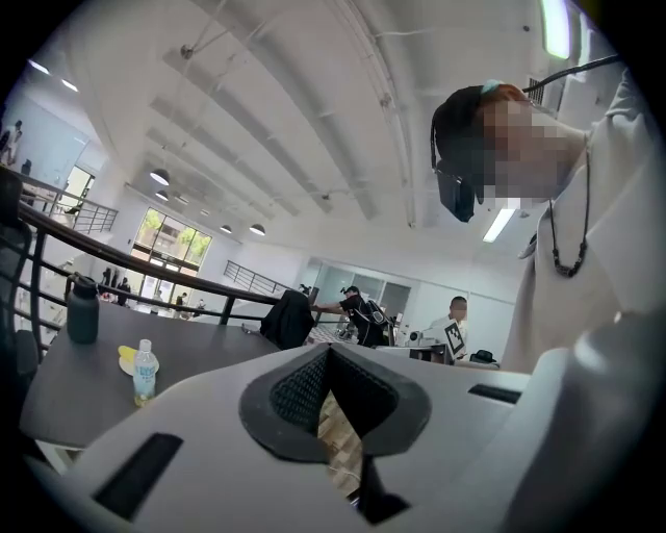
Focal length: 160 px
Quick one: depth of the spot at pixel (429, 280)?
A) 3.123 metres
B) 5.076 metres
A) 3.123 metres
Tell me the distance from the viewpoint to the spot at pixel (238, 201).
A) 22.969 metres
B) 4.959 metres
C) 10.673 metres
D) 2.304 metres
B) 4.959 metres
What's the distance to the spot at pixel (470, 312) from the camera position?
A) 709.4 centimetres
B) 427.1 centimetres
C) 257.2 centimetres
C) 257.2 centimetres
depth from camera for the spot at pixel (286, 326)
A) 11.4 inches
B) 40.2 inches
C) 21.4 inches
B) 40.2 inches
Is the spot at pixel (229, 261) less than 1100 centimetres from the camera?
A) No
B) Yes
B) Yes
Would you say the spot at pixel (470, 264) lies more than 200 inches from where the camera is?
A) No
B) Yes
A) No
